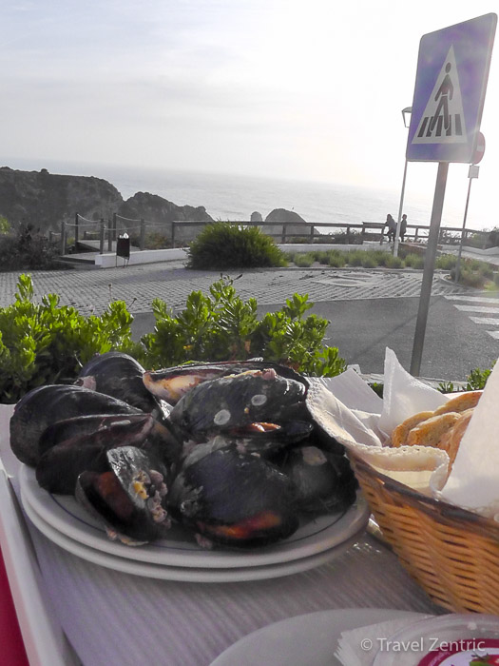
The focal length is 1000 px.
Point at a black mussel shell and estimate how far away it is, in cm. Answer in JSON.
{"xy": [205, 372], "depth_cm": 60.3}
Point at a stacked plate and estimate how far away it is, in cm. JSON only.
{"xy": [184, 545], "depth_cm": 53.0}
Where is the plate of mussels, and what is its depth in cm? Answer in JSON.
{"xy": [184, 469], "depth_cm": 53.4}
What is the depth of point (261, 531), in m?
0.52
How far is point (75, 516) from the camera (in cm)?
55.2
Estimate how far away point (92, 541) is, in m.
0.53
